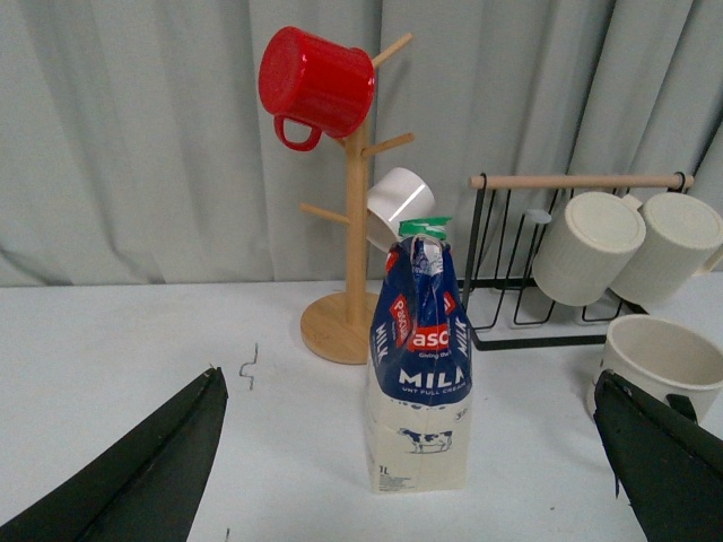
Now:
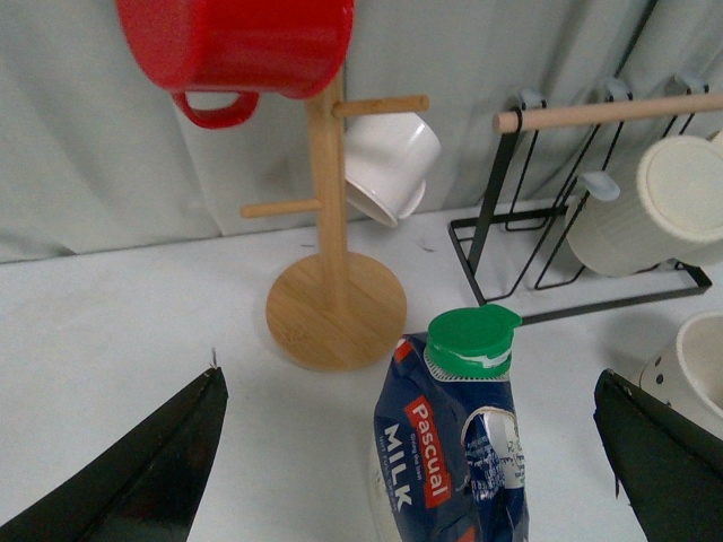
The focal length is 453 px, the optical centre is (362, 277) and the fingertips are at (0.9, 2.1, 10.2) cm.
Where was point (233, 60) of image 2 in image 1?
[310, 104]
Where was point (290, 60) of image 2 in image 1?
[339, 109]
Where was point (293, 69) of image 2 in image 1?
[340, 113]
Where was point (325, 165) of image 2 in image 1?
[354, 190]
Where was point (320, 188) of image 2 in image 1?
[350, 207]
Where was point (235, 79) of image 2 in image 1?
[310, 116]
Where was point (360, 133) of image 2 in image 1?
[382, 185]
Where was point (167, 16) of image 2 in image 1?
[284, 76]
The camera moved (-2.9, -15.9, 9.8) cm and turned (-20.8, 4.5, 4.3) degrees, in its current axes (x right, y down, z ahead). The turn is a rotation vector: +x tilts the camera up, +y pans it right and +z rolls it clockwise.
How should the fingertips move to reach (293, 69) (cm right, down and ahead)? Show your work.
Match in image 1: (340, 113)
Lens distortion: small
Without the rotation = (340, 113) rotated by (20.8, -4.5, -4.3) degrees = (271, -111)
Shift in y = -111 - 69 = -180 px
Pixels from centre = -111 - 277 = -388 px
Depth = (focal length · move down - pixels from centre · move ahead) / shift = (453 · (-15.9) - (-388) · 9.8) / (-180) = (-7202.7 - (-3802.4)) / (-180) = -3400.3 / (-180) = 18.9 cm
Right of the camera = (x - centre x) · depth / focal length = (293 - 362) · 18.9 / 453 = -2.9 cm
Down from the camera = (y - centre y) · depth / focal length = (69 - 277) · 18.9 / 453 = -8.7 cm
From the fingertips = (right, down, depth) - fingertips = (-2.9, -8.7, 18.9) - (0.9, 2.1, 10.2) = (-3.8, -10.8, 8.7) cm
If I closed now, would that point be between the fingertips? no
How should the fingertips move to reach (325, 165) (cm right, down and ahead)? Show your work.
Match in image 1: (354, 190)
Lens distortion: small
Without the rotation = (354, 190) rotated by (20.8, -4.5, -4.3) degrees = (299, -1)
Shift in y = -1 - 165 = -166 px
Pixels from centre = -1 - 277 = -278 px
Depth = (focal length · move down - pixels from centre · move ahead) / shift = (453 · (-15.9) - (-278) · 9.8) / (-166) = (-7202.7 - (-2724.4)) / (-166) = -4478.3 / (-166) = 27.0 cm
Right of the camera = (x - centre x) · depth / focal length = (325 - 362) · 27.0 / 453 = -2.2 cm
Down from the camera = (y - centre y) · depth / focal length = (165 - 277) · 27.0 / 453 = -6.7 cm
From the fingertips = (right, down, depth) - fingertips = (-2.2, -6.7, 27.0) - (0.9, 2.1, 10.2) = (-3.1, -8.8, 16.8) cm
If I closed now, would that point be between the fingertips? no
